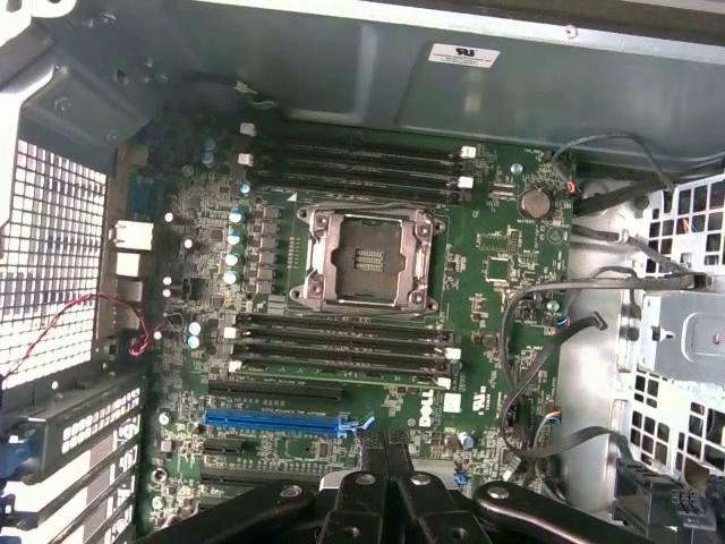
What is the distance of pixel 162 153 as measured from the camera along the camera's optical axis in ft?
1.005

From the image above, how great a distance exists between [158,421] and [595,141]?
1.168 feet

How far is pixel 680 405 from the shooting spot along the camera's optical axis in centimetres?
29.0

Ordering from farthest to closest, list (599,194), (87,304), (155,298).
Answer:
1. (599,194)
2. (155,298)
3. (87,304)

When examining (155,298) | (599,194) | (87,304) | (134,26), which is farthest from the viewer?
(599,194)

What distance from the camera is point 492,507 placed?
0.095 meters

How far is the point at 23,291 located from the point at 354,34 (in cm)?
19.1

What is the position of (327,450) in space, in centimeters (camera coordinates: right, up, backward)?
(-2.4, -12.2, -31.2)

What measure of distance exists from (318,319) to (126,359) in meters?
0.132

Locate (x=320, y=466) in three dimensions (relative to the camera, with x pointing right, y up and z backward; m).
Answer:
(-0.029, -0.133, -0.312)

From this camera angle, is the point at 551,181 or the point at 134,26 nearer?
the point at 134,26

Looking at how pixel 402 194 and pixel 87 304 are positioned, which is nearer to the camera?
pixel 87 304

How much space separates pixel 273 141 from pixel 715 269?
0.297 m

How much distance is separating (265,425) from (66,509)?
0.383 ft

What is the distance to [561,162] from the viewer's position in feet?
1.042

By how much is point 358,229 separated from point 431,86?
10.6 centimetres

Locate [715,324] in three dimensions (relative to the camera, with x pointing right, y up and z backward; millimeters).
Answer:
(196, -26, -244)

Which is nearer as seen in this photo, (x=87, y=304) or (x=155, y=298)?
(x=87, y=304)

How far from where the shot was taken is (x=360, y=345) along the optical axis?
0.310 meters

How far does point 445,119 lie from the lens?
28.8 cm

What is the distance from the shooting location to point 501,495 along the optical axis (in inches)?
3.88

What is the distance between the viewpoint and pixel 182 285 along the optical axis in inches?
11.72

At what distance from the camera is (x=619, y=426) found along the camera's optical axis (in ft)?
1.104
